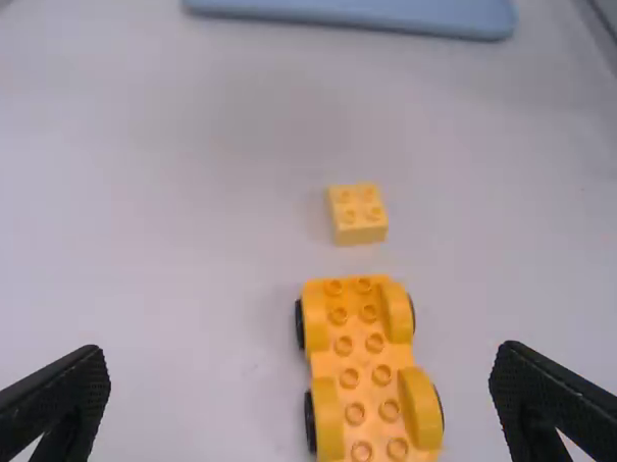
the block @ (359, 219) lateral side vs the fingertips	Right.
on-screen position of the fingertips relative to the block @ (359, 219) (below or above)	Below.
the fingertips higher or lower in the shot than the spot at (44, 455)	Higher.
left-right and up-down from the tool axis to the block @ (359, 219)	Right 37 millimeters, down 37 millimeters.
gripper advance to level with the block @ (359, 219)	155 millimeters.
